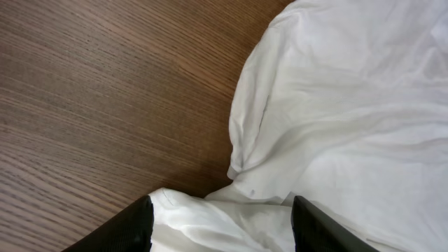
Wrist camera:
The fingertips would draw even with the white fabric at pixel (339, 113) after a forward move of 14 cm.
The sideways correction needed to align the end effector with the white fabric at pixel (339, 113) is 12 cm to the right.
